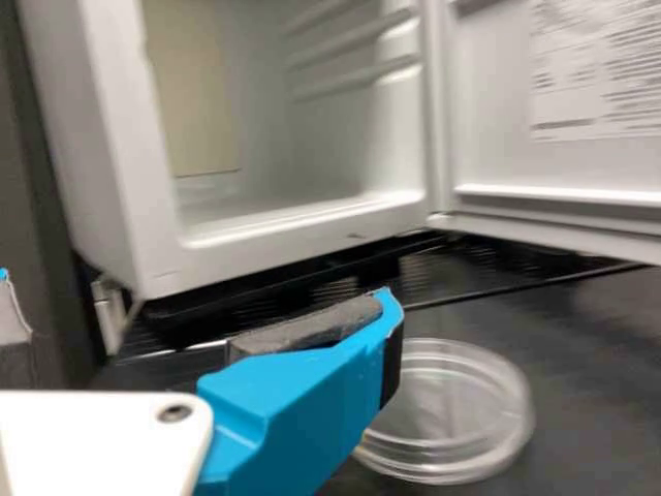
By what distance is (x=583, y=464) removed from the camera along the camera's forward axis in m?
0.197

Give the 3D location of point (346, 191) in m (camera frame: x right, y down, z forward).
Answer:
(0.026, -0.072, 0.630)

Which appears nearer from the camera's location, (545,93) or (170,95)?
(545,93)

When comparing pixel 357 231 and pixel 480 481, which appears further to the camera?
pixel 357 231

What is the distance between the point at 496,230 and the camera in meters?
0.445

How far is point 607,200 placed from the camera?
0.327 metres

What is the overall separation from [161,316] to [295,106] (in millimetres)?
434

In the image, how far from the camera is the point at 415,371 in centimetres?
27.7

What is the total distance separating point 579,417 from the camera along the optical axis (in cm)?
22.9

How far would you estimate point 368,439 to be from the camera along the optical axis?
213mm

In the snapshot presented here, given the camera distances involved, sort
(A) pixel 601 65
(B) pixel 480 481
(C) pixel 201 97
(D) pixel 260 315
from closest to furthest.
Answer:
(B) pixel 480 481 → (A) pixel 601 65 → (D) pixel 260 315 → (C) pixel 201 97

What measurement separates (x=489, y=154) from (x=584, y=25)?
5.25 inches

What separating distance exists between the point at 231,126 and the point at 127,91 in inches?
14.51

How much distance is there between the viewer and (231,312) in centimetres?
40.7

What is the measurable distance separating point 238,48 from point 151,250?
1.391 feet

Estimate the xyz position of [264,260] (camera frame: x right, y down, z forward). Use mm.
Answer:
(-53, 14, 395)

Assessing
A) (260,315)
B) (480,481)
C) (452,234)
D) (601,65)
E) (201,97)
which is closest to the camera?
(480,481)

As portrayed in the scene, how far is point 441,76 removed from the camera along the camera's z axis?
0.460 metres

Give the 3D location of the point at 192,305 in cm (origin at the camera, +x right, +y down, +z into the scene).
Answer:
(-10.7, 4.8, 36.9)

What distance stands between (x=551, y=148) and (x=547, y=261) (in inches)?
5.65

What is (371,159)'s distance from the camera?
57.3cm

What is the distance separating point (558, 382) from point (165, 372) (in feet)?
0.836

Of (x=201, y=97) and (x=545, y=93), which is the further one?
(x=201, y=97)
